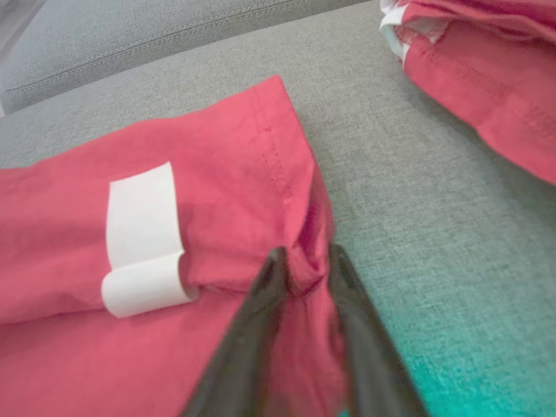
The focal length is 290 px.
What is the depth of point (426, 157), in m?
0.12
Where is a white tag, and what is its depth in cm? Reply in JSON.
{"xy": [143, 231], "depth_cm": 9.5}
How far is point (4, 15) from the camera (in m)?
1.75
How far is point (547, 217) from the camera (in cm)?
9.8
